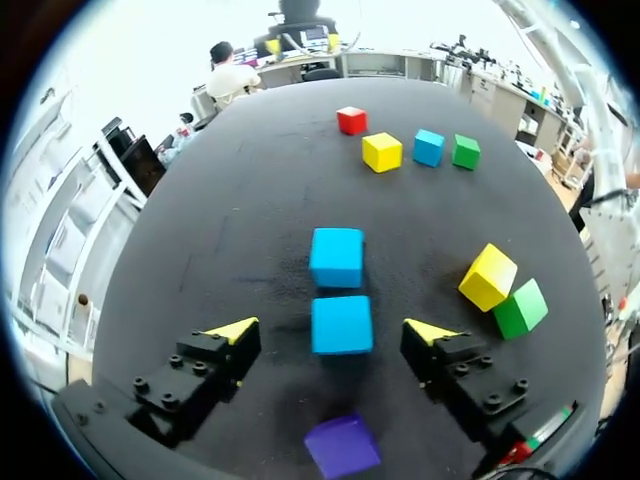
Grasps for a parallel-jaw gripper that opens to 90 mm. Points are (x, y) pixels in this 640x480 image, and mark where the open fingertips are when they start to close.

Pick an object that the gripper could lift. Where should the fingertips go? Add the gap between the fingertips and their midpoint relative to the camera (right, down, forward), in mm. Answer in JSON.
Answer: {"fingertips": [[302, 265], [376, 264]], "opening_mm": 53, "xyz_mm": [6, 14, 149]}

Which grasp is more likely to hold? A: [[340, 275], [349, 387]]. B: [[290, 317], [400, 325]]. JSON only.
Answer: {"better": "B", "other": "blocked"}

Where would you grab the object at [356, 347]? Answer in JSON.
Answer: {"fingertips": [[302, 332], [386, 328]]}

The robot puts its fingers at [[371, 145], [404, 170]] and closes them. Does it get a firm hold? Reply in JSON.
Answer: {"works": true}

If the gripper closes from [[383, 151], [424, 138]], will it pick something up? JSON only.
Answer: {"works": false, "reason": "finger_hits_object"}

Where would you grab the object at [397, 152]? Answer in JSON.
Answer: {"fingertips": [[354, 169], [405, 150]]}

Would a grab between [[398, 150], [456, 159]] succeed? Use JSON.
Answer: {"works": false, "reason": "blocked"}

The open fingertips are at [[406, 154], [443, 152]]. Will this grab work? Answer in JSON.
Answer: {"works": true}

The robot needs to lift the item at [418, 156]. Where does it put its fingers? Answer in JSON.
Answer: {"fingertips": [[406, 146], [448, 161]]}

